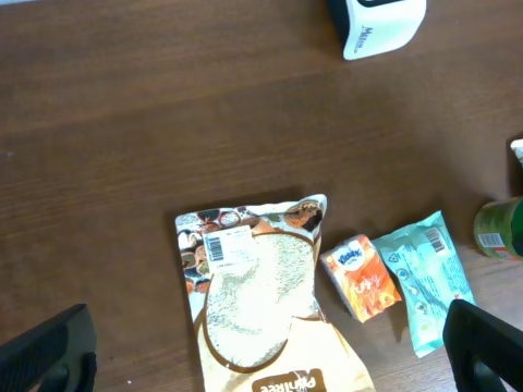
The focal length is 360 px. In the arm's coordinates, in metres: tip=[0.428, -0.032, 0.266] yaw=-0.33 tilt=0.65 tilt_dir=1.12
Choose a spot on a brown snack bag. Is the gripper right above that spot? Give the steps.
Brown snack bag: pixel (254, 294)
Where the gripper would land: (245, 280)
Gap right in the picture: about 0.009 m
Gap up in the picture: about -0.013 m
Picture right, in the arm's axes = (cos(yaw), sin(yaw)) = (cos(-0.33), sin(-0.33)) = (0.946, -0.324)
Picture up, in the arm's axes = (-sin(yaw), cos(yaw)) = (0.324, 0.946)
Move = gap right * picture right + gap up * picture up = 0.009 * (0.946, -0.324) + (-0.013) * (0.324, 0.946) = (0.004, -0.015) m
Target = tip + move = (0.428, -0.032) + (0.004, -0.015) = (0.432, -0.047) m
Length of the move = sqrt(0.004^2 + (-0.015)^2) = 0.016 m
Lined up (within 0.02 m)? 0.016 < 0.02, so yes
